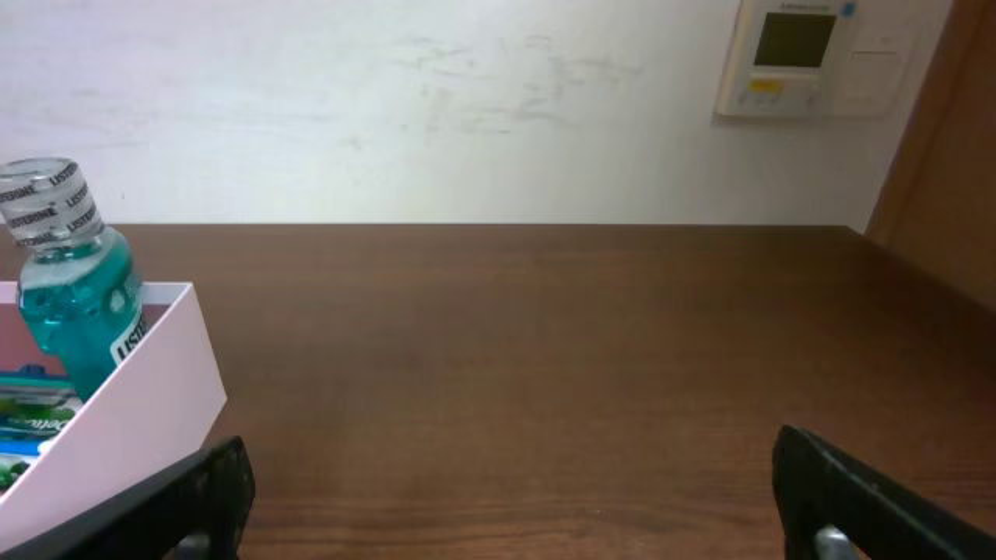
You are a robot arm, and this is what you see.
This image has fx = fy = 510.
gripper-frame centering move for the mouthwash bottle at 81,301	Left: 18.7 cm, down: 3.2 cm
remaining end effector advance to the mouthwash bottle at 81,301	12.8 cm
